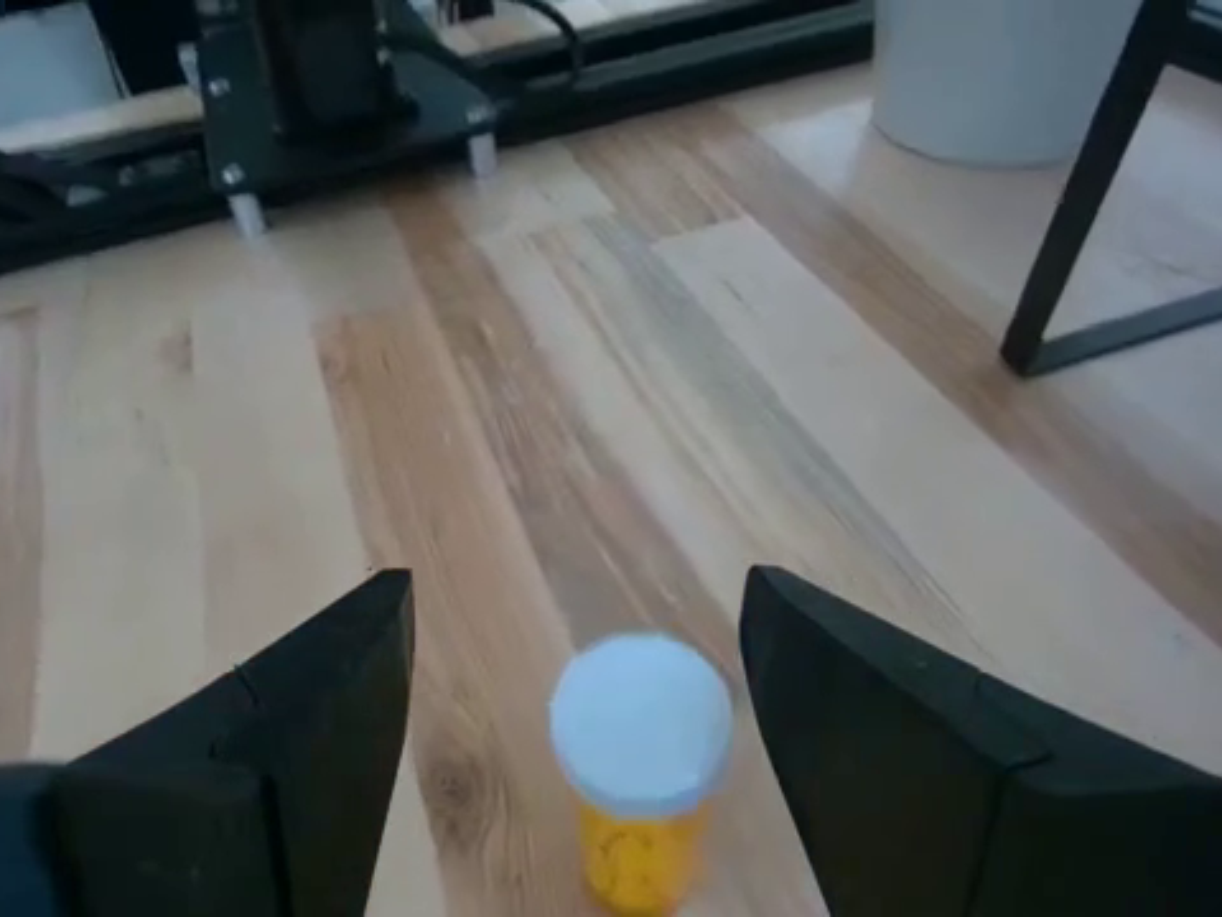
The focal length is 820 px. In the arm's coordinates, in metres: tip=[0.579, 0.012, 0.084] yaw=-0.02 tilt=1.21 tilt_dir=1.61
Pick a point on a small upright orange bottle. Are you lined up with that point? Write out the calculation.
Small upright orange bottle: at (640, 770)
Spot straight below the gripper: (592, 689)
Offset right in the image ≈ 0.005 m
Offset up in the image ≈ -0.013 m
Image right, in the arm's axes = (cos(yaw), sin(yaw)) = (cos(-0.02), sin(-0.02)) = (1.000, -0.020)
Image up, in the arm's axes = (-sin(yaw), cos(yaw)) = (0.020, 1.000)
Move = offset right × image right + offset up × image up = 0.005 × (1.000, -0.020) + (-0.013) × (0.020, 1.000) = (0.005, -0.013) m
Target = tip + move = (0.579, 0.012) + (0.005, -0.013) = (0.584, -0.001) m
Length of the move = √(0.005² + (-0.013)²) = 0.014 m
Lined up (within 0.02 m)? 0.014 < 0.02, so yes
